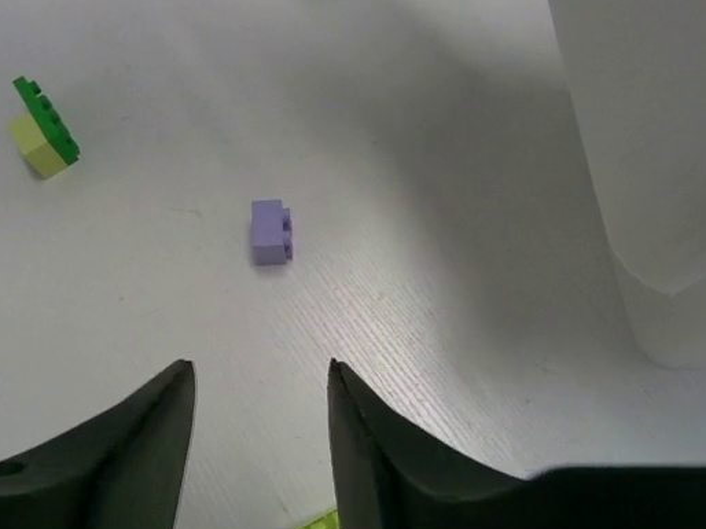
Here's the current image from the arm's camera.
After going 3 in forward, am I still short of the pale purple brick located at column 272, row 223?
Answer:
Yes.
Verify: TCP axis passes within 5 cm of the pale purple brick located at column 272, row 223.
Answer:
No.
